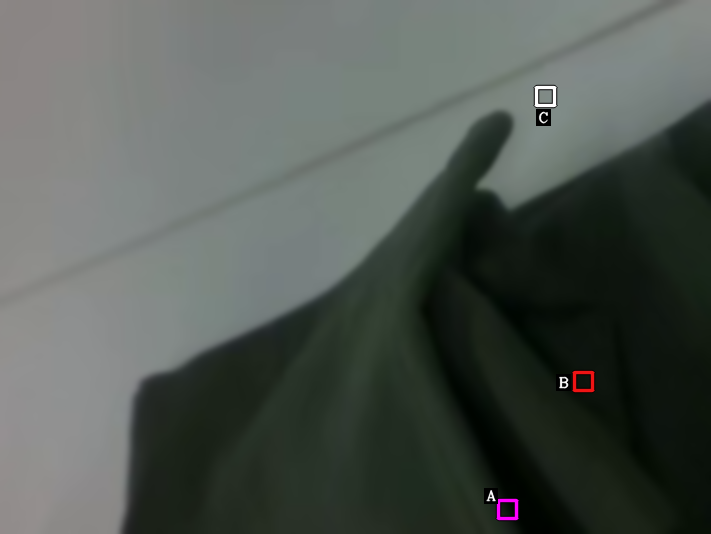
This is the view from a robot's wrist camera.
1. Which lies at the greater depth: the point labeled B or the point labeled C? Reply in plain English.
Comparing the point labeled B with the point labeled C, the object at greater depth is the point labeled C.
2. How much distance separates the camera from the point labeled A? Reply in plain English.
The estimated depth of the point labeled A from the camera is 27.2 cm.
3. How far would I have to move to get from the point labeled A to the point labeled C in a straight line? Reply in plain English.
The distance separating the point labeled A and the point labeled C is roughly 16.1 cm.
